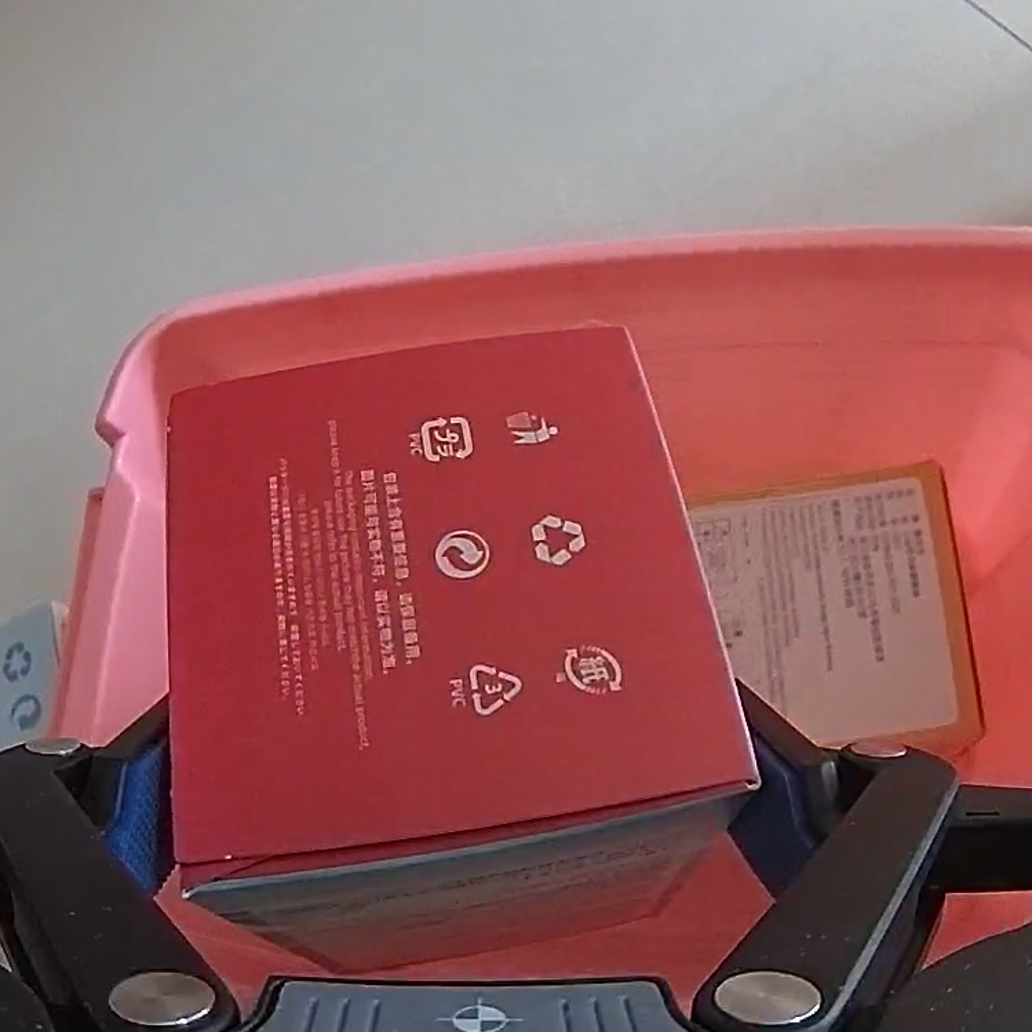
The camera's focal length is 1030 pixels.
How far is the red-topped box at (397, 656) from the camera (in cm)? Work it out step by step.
True size ≈ 5.7 cm
Endpoints: (171, 697), (708, 602)
Apparent size = √((708 - 171)² + (697 - 602)²) = 545 px
Depth = focal length · true size / apparent size = 1030 · 5.7 / 545 = 10.8 cm
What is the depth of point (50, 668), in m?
0.332
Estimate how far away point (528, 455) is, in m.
0.112
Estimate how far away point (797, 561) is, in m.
0.281
